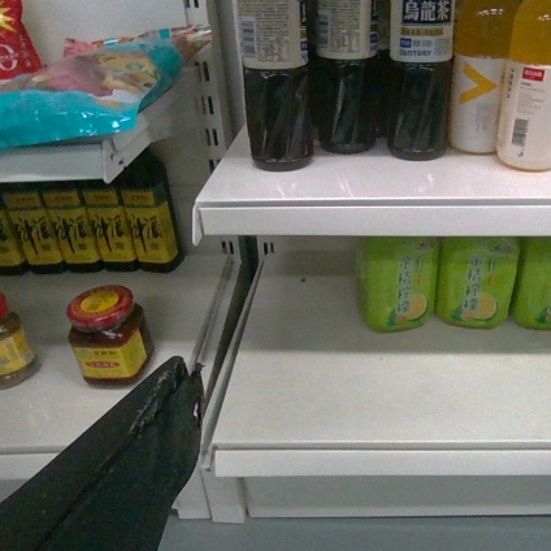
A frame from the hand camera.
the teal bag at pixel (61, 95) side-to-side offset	249 millimeters to the left
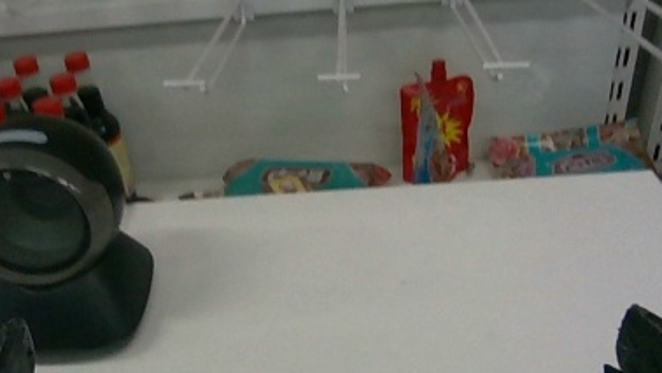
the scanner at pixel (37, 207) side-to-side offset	129 millimeters to the left
